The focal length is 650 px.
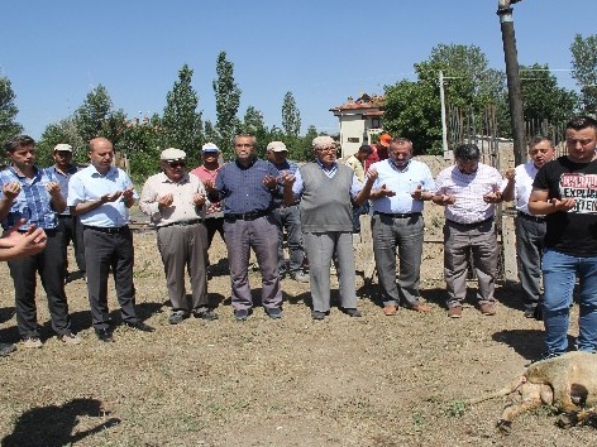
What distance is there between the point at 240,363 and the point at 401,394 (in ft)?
4.98

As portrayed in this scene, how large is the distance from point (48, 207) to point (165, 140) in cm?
2094

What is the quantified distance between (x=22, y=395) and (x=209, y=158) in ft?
12.2

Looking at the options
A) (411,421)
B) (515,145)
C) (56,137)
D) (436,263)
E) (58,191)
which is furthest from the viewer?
(56,137)

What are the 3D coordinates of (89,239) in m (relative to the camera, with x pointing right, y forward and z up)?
(-1.97, 6.30, -0.15)

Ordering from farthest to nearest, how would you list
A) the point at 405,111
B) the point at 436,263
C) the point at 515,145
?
the point at 405,111 > the point at 436,263 > the point at 515,145

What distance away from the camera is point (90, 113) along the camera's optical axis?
85.9ft

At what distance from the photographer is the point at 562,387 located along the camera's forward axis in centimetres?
406

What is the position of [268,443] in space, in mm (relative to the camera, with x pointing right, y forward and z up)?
(-178, 3975, -1339)

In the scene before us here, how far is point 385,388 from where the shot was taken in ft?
15.7

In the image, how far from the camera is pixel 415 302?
693 cm

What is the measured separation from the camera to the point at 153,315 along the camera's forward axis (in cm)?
732

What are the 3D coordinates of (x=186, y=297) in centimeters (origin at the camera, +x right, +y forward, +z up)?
(-123, 728, -82)

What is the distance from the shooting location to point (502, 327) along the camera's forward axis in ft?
20.2

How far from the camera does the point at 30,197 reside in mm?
6037

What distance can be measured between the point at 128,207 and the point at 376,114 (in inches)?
2314

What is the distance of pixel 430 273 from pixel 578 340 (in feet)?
12.9

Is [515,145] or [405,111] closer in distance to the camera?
[515,145]

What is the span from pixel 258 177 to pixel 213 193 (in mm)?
547

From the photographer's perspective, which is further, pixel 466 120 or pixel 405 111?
pixel 405 111

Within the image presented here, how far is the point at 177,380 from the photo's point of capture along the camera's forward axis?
5.17m

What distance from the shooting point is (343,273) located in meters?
6.83

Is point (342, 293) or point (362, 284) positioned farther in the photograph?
point (362, 284)
